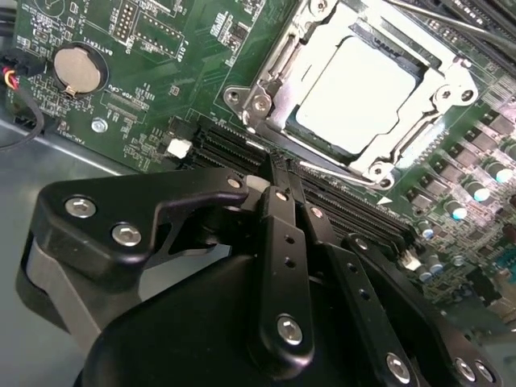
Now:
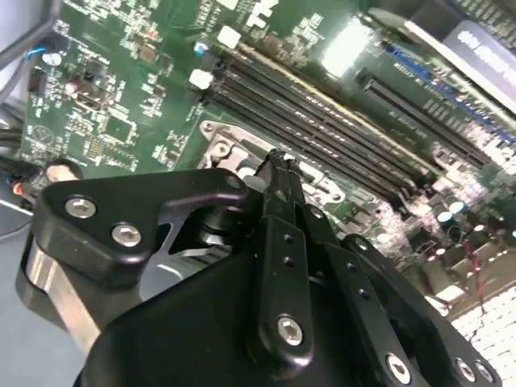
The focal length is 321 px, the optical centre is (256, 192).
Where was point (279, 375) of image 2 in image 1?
on the gripper
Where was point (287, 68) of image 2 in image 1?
out of view
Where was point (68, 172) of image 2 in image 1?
[86, 59]
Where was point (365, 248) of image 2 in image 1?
on the gripper
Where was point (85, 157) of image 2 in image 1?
[111, 39]
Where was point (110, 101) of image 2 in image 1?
out of view
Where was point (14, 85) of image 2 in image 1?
out of view
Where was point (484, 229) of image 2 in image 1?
out of view
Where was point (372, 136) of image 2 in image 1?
out of view
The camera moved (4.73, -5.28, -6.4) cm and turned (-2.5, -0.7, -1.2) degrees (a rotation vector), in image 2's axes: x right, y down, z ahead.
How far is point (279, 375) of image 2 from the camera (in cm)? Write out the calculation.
In image 1: it moves with the camera, so can't triangulate
Estimated depth ≈ 5.8 cm
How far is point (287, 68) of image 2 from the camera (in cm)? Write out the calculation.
In image 1: out of view, so can't triangulate
Estimated depth ≈ 16.4 cm
